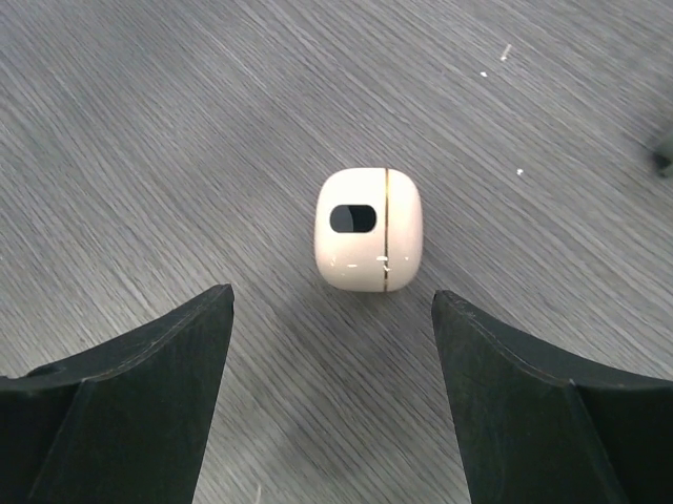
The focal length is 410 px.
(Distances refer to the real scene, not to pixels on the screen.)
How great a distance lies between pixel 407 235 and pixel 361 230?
18 millimetres

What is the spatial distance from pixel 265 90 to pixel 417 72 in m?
0.079

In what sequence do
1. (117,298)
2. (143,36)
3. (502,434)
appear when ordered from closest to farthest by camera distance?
(502,434) → (117,298) → (143,36)

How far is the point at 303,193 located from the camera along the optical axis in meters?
0.195

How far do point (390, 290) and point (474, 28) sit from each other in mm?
150

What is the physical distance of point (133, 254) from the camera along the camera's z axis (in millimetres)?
193

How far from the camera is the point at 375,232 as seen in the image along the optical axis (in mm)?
163

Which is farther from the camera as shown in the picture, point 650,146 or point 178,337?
point 650,146

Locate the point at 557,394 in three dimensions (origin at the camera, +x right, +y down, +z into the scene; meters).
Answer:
(0.036, 0.023, 0.066)

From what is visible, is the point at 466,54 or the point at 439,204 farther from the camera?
the point at 466,54

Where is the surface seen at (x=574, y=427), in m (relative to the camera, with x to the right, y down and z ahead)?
(0.036, 0.027, 0.061)

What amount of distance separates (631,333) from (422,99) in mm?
140

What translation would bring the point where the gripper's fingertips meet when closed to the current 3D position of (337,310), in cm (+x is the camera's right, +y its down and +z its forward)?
(0.2, 0.8, 3.0)

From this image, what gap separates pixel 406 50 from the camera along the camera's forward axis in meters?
0.213

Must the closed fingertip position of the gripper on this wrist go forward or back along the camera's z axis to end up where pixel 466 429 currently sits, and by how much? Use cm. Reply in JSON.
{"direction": "back", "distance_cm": 3.7}

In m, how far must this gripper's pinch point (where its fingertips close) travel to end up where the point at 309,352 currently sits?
0.037

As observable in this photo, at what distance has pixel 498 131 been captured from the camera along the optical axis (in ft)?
0.647

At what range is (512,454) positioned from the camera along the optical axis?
83 millimetres

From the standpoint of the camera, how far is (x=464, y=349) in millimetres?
114

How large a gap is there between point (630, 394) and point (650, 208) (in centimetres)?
17.2

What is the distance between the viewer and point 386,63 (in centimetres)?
21.2

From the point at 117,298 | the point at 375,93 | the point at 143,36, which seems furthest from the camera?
the point at 143,36

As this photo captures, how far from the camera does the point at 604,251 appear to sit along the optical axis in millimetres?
178

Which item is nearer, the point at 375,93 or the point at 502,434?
the point at 502,434

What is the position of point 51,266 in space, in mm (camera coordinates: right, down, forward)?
(-137, 7, 194)

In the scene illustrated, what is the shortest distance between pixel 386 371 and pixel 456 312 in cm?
6.1

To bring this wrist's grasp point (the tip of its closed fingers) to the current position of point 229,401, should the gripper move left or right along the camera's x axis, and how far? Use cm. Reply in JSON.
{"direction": "left", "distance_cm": 4.3}
